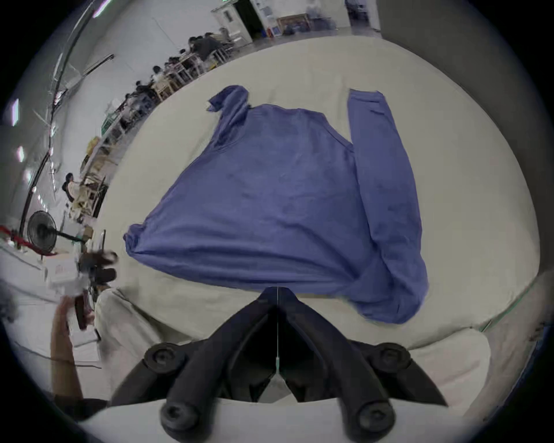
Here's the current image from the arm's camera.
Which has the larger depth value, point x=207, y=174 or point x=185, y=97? point x=185, y=97
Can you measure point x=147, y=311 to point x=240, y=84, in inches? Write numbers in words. thirty inches
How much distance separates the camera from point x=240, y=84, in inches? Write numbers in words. eighteen inches
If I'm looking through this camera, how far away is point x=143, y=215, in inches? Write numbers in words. fourteen inches
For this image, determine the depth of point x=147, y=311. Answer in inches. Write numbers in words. ten inches
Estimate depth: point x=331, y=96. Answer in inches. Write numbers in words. eleven inches
